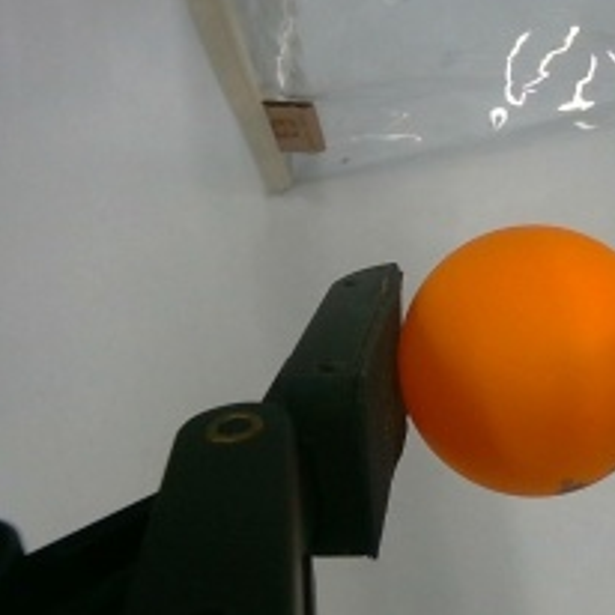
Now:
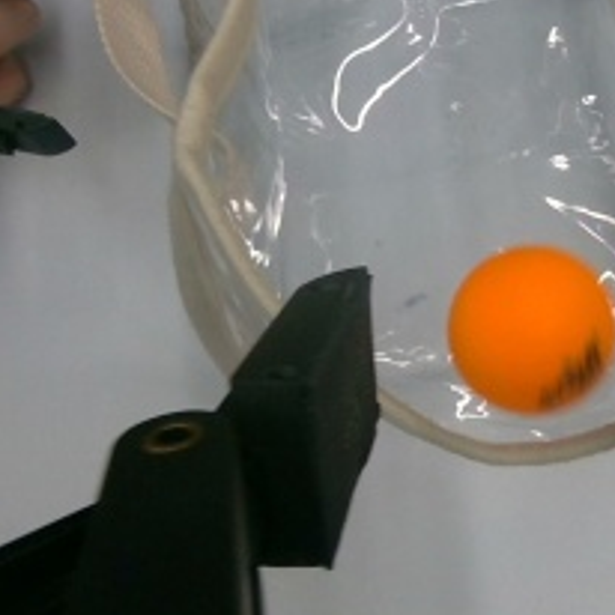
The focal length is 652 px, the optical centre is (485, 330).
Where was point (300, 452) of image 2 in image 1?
on the gripper
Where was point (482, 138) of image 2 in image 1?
out of view
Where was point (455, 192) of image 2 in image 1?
out of view
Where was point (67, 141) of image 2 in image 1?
out of view
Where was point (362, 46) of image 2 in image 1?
out of view
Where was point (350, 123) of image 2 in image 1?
out of view
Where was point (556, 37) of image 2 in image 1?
out of view
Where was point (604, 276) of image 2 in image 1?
out of view
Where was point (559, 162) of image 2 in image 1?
out of view
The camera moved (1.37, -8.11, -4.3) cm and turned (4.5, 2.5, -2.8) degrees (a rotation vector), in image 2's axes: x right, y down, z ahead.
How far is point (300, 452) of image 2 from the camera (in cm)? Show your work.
Same point in image 1: it moves with the camera, so can't triangulate
Depth ≈ 7.4 cm
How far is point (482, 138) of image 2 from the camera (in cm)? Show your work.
Same point in image 1: out of view, so can't triangulate
Depth ≈ 35.2 cm
